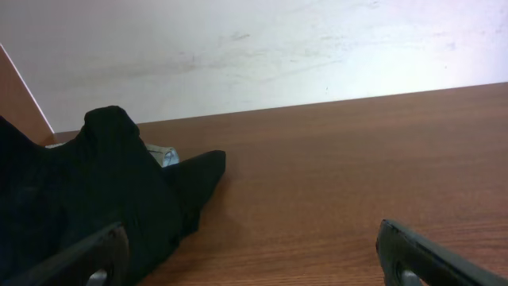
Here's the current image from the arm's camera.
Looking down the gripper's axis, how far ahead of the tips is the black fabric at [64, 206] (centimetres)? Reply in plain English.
It's 14.6 centimetres.
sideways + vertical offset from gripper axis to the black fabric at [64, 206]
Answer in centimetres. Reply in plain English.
It's 20.5 centimetres to the left and 11.0 centimetres down in the gripper's frame.
